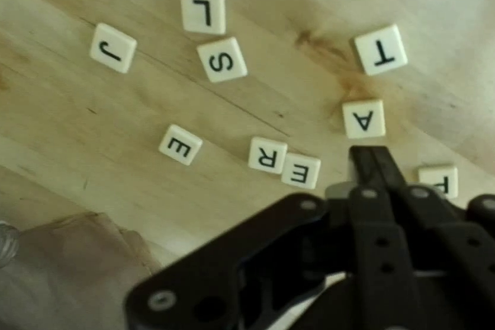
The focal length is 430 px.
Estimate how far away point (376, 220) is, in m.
0.109
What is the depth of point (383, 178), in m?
0.140
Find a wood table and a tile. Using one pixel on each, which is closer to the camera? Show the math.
Wood table: pixel (23, 112), depth ≈ 23.8 cm
Tile: pixel (365, 119), depth ≈ 20.8 cm
Comparison: 20.8 < 23.8
Answer: tile
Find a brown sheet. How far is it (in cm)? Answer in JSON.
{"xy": [78, 265], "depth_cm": 29.8}
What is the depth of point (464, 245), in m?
0.096
